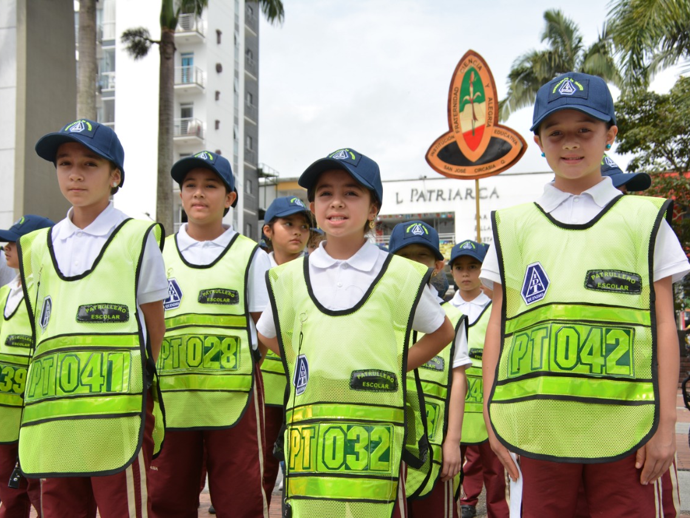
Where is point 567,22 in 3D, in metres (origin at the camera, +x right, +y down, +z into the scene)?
(8.27, -8.79, 28.82)

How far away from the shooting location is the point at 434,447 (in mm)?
3676

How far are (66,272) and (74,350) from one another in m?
0.34

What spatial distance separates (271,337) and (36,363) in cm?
93

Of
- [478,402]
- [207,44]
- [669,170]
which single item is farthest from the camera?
[207,44]

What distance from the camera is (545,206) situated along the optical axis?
2.73 metres

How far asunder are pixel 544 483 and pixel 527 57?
28623 mm

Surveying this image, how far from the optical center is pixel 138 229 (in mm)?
3259

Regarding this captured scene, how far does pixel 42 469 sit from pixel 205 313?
119 centimetres

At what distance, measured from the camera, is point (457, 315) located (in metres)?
3.84

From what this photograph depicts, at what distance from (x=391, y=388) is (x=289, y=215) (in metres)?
2.93

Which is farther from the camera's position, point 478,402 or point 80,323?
point 478,402

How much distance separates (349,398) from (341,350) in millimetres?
169

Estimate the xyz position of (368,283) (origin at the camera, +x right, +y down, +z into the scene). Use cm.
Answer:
(9, 9, 288)

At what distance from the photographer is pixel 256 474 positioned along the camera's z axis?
3.78 m

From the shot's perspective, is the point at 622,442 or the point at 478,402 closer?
the point at 622,442

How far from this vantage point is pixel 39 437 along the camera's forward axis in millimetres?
2971

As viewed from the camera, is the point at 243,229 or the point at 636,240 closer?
the point at 636,240

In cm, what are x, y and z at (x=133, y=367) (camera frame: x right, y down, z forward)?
(-82, 42, 303)

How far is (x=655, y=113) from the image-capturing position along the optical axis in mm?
19250

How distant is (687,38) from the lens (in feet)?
46.2

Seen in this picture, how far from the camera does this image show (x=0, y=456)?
187 inches

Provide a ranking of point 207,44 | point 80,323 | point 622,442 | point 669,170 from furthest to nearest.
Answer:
1. point 207,44
2. point 669,170
3. point 80,323
4. point 622,442
